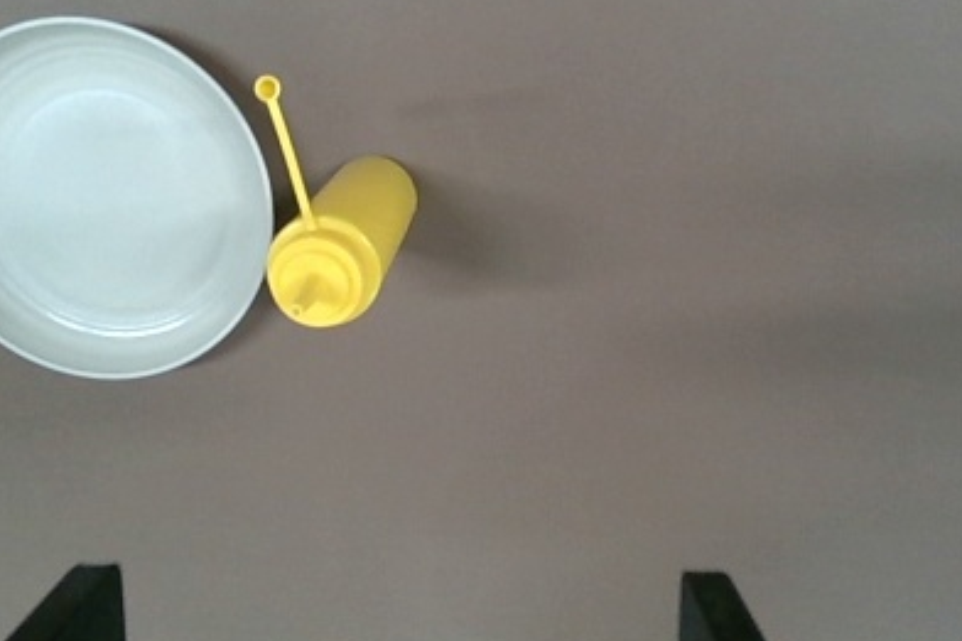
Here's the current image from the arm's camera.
Ignoring left-right and up-down, how far ahead of the fingers along the gripper's pointing direction is the yellow squeeze bottle, in cm?

21.8cm

Whether the yellow squeeze bottle is to the gripper's right.

no

In the end effector's frame, what's the up/down move from the current aim to the yellow squeeze bottle, in cm?

up: 3.2cm

